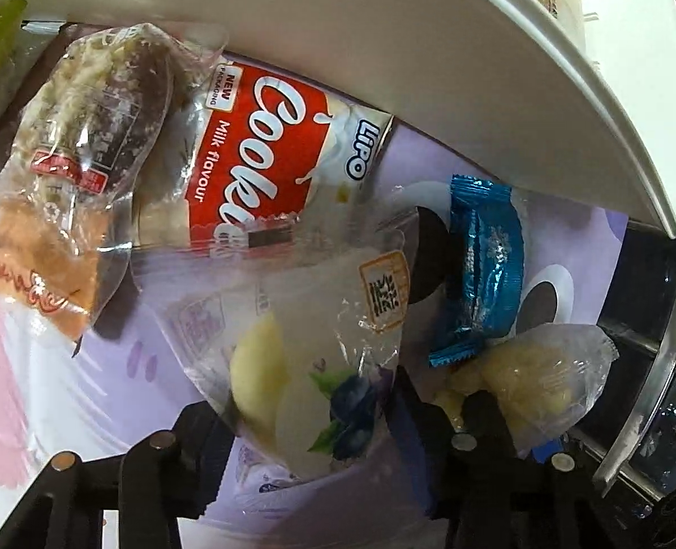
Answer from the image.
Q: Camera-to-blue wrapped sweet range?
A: About 10.9 cm.
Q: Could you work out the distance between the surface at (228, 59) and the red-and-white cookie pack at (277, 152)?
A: Roughly 3.3 cm in a straight line.
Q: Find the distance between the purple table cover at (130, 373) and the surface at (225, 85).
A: Somewhere around 10.3 cm.
